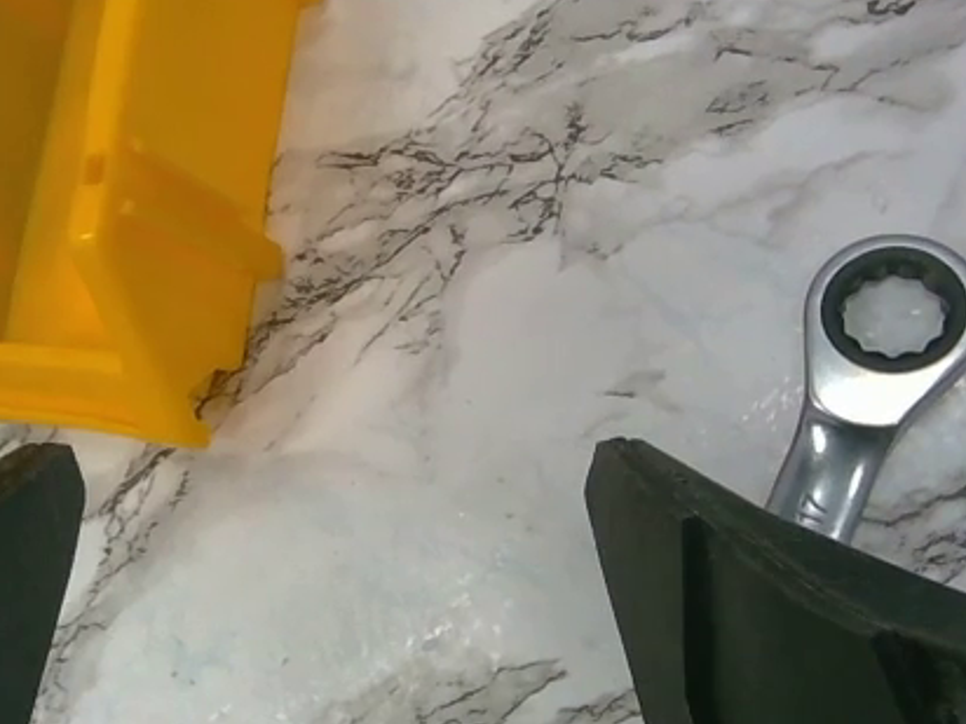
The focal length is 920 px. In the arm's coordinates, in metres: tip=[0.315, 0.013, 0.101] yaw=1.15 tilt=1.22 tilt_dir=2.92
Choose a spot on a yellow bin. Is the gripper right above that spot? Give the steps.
Yellow bin: pixel (19, 223)
Where the gripper would land: (518, 516)
Error right in the image ~ -0.169 m
Error up in the image ~ 0.108 m
Image right, in the arm's axes = (cos(yaw), sin(yaw)) = (cos(1.15), sin(1.15)) = (0.408, 0.913)
Image up, in the arm's axes = (-sin(yaw), cos(yaw)) = (-0.913, 0.408)
Move = error right * image right + error up * image up = -0.169 * (0.408, 0.913) + 0.108 * (-0.913, 0.408) = (-0.168, -0.110) m
Target = tip + move = (0.315, 0.013) + (-0.168, -0.110) = (0.147, -0.097) m
Length of the move = sqrt((-0.168)**2 + (-0.110)**2) = 0.201 m
Lined up (within 0.02 m)? 0.201 >= 0.02, so no
